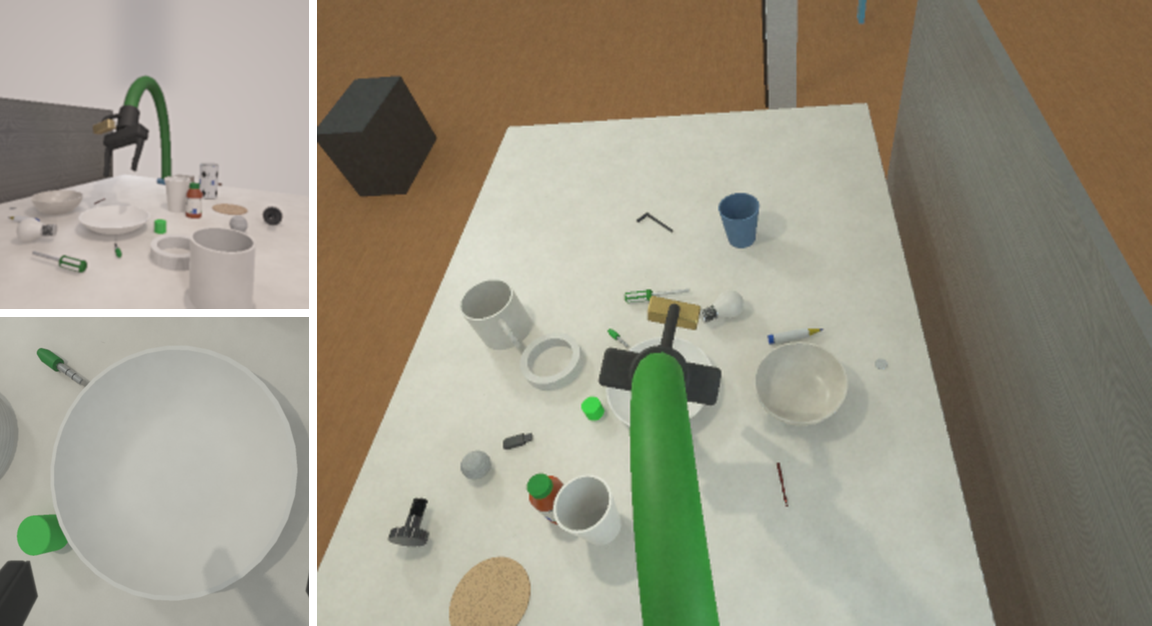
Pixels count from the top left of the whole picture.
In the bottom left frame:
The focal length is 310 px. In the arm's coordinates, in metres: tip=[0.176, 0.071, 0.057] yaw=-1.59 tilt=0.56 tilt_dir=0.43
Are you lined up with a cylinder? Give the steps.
Cylinder: pixel (40, 534)
Going straight down, the gripper lands at: (214, 538)
Error right in the image ≈ -0.126 m
Error up in the image ≈ 0.003 m
Image right, in the arm's axes = (cos(yaw), sin(yaw)) = (cos(-1.59), sin(-1.59)) = (-0.019, -1.000)
Image up, in the arm's axes = (-sin(yaw), cos(yaw)) = (1.000, -0.019)
Move = error right · image right + error up · image up = -0.126 · (-0.019, -1.000) + 0.003 · (1.000, -0.019) = (0.005, 0.126) m
New position = tip + move = (0.176, 0.071) + (0.005, 0.126) = (0.181, 0.197) m
Distance to move = √(0.005² + 0.126²) = 0.126 m
Lined up (within 0.02 m)? 0.126 ≥ 0.02, so no
